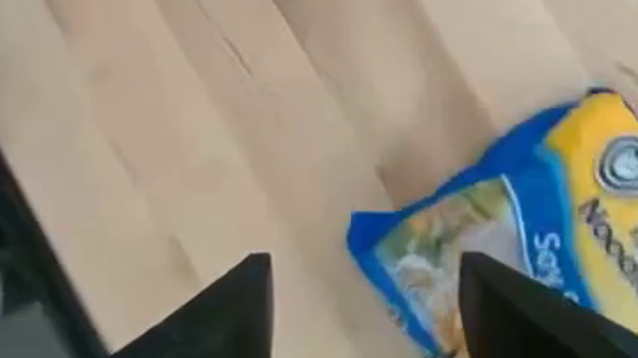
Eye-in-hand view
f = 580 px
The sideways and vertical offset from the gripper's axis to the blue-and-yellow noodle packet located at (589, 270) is 8 cm to the right and 4 cm down.
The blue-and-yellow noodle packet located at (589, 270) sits 12 cm from the gripper's fingertips.
